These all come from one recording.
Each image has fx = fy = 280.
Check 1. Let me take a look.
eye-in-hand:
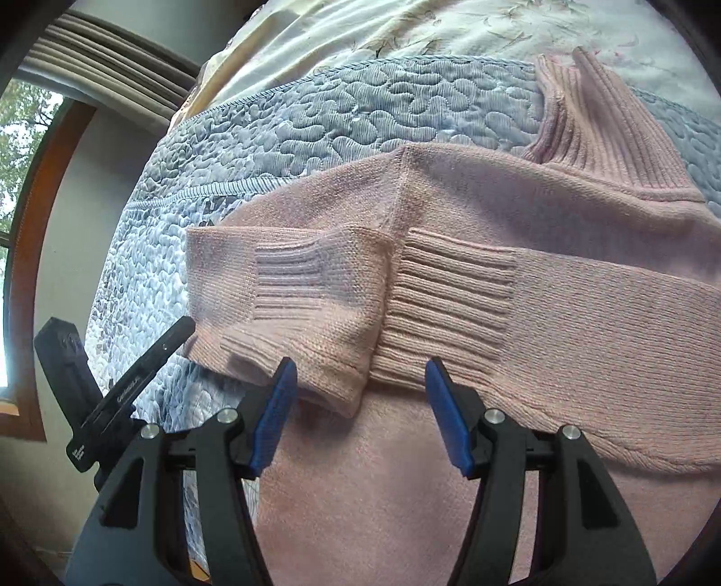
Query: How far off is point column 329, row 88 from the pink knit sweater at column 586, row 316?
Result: About 29.2 cm.
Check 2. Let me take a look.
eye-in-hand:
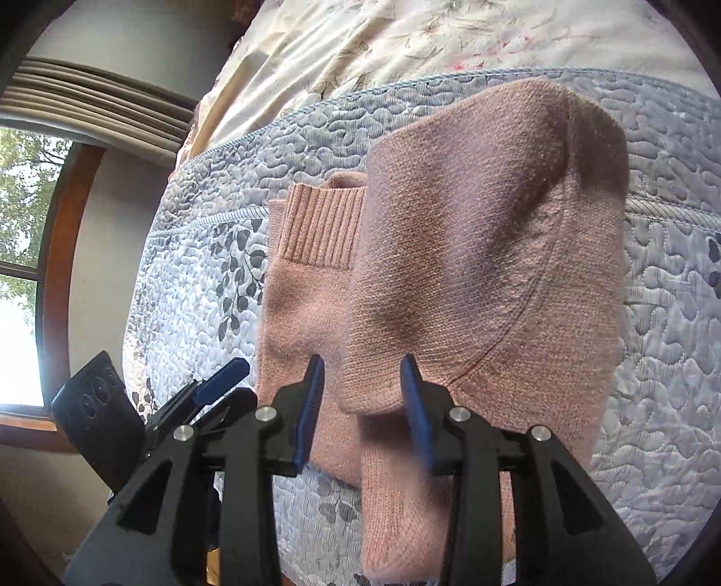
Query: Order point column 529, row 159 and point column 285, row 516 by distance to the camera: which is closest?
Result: Point column 529, row 159.
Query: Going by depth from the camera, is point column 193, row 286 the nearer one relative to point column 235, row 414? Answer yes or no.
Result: No.
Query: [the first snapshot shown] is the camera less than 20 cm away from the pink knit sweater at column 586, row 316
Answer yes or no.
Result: Yes.
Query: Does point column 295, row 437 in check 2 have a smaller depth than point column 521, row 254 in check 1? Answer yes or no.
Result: Yes.
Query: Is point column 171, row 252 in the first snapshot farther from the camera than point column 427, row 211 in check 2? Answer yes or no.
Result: Yes.
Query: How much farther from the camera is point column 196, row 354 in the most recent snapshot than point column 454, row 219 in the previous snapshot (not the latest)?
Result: 19.8 cm.
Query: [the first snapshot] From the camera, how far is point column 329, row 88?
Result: About 22.0 cm.
